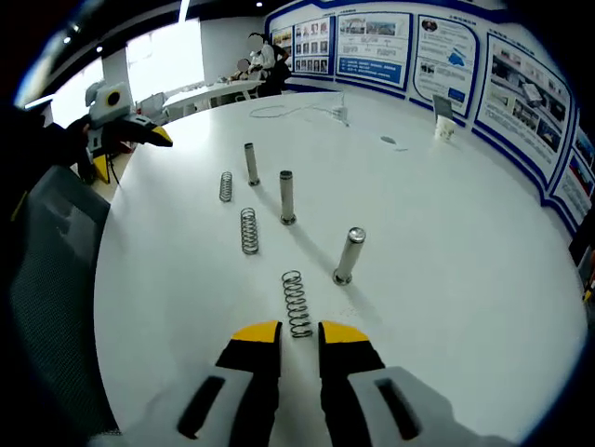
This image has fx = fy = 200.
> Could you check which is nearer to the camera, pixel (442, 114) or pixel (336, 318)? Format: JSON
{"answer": "pixel (336, 318)"}
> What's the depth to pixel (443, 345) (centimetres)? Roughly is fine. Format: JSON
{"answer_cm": 11}
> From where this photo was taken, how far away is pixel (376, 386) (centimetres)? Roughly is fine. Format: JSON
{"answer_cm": 5}
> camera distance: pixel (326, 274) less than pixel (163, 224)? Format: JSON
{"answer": true}
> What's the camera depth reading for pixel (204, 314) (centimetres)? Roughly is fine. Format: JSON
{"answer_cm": 13}
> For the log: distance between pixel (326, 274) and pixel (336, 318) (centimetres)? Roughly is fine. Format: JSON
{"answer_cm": 4}
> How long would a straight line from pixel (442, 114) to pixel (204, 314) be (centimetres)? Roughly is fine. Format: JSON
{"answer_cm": 132}
